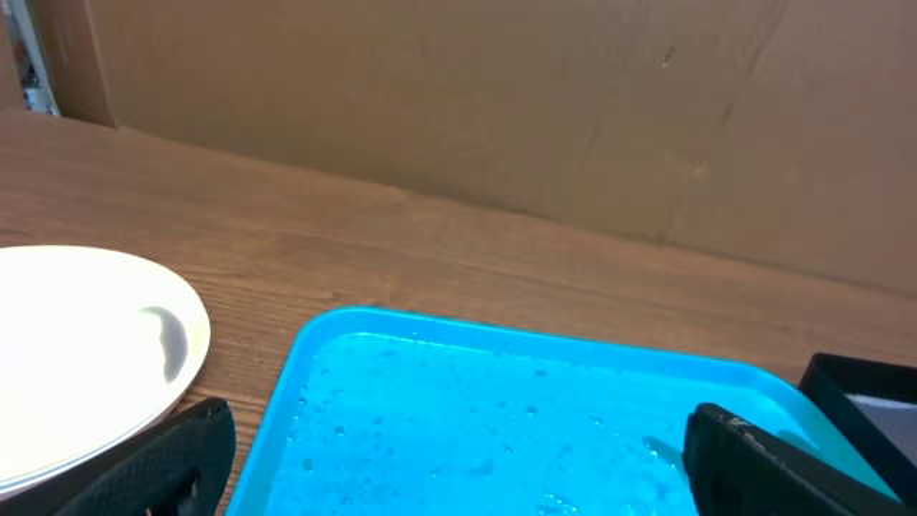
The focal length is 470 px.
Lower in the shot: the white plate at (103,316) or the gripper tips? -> The gripper tips are lower in the shot.
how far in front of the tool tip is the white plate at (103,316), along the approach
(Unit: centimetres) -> About 18.8 cm.
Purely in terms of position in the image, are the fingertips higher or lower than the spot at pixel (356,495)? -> The fingertips are higher in the image.
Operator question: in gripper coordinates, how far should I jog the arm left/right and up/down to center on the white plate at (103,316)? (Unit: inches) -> It's 9.4 in to the left and 3.8 in down in the gripper's frame.
